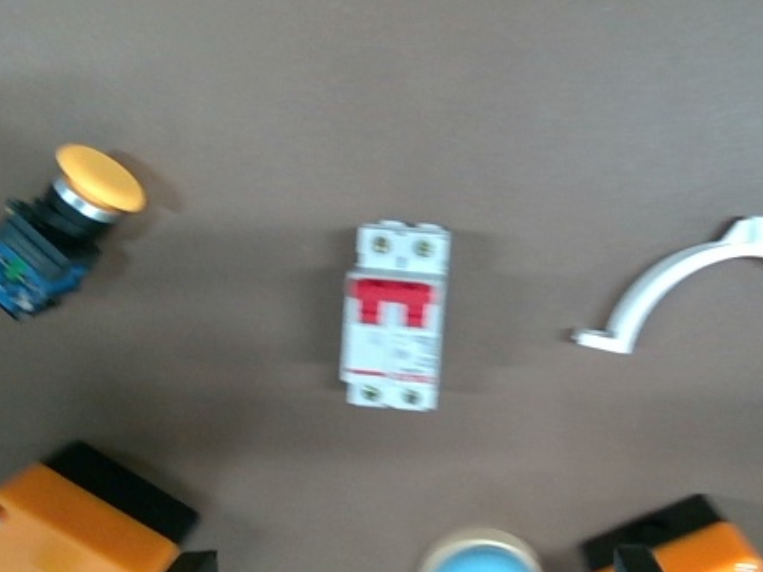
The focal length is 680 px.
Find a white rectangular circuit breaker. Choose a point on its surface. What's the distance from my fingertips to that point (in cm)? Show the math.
Where the fingertips would meet: at (417, 560), depth ≈ 16.4 cm
White rectangular circuit breaker: at (397, 282), depth ≈ 25.8 cm
Forward = object depth − fingertip depth = 25.8 − 16.4 = 9.4 cm
Right of the fingertips ≈ -1.4 cm
Down from the fingertips ≈ -7.2 cm
Total distance = √(forward² + right² + down²) = √(9.4² + (-1.4)² + (-7.2)²) = 11.9 cm
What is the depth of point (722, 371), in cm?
33.0
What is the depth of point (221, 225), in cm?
32.0
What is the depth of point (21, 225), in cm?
28.5
